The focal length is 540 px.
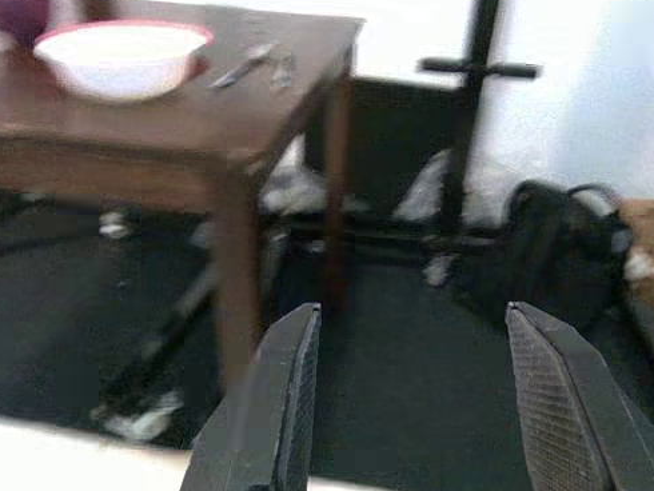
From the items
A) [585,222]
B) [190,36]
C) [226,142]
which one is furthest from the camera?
[585,222]

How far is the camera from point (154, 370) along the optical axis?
0.98 meters

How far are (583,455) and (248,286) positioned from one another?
487 mm

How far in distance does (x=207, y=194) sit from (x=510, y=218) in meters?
0.90

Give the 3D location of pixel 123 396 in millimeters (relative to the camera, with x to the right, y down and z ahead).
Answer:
(-342, 255, 928)

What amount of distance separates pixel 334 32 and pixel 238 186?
1.631ft

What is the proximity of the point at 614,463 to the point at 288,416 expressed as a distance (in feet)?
0.14

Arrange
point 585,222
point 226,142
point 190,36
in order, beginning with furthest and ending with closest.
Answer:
point 585,222 > point 190,36 > point 226,142

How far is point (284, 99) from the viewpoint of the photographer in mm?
595

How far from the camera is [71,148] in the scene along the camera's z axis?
51.0cm

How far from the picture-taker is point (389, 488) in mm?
903

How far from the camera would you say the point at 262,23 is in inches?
36.23

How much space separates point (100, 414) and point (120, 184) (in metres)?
0.57

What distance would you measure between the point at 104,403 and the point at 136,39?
0.60 meters

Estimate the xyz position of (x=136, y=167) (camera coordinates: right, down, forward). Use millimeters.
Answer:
(-173, -71, 503)

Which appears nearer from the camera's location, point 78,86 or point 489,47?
point 78,86

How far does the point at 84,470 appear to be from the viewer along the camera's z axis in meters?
0.94

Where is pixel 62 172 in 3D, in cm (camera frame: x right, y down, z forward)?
(-25.3, -7.0, 53.2)

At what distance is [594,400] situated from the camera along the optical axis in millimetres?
74

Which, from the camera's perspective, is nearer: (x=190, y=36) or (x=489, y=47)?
(x=190, y=36)

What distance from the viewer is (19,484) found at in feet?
3.01

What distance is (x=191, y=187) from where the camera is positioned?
1.646 feet

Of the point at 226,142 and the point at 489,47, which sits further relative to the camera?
the point at 489,47
